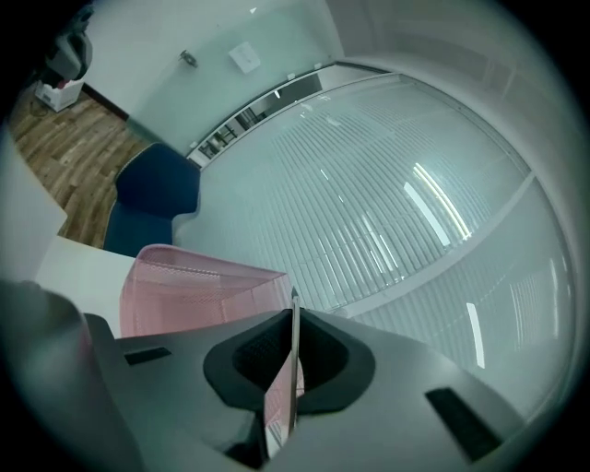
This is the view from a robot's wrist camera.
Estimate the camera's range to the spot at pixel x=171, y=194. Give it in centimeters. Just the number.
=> 56.5
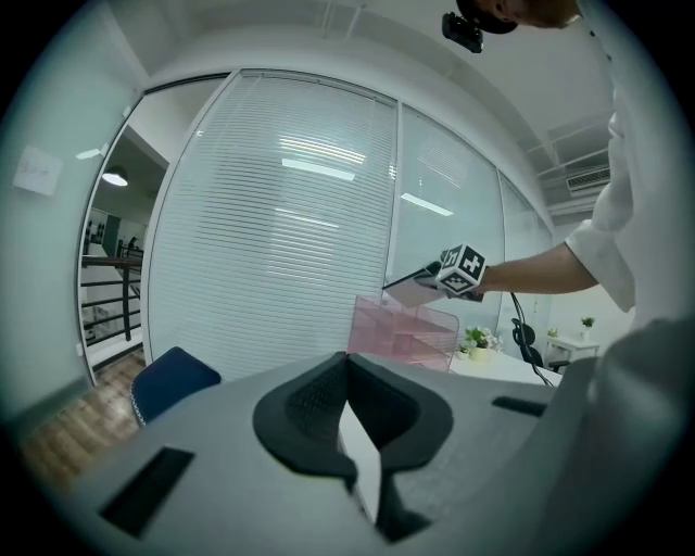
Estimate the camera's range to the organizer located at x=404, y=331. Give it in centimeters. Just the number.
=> 37.7
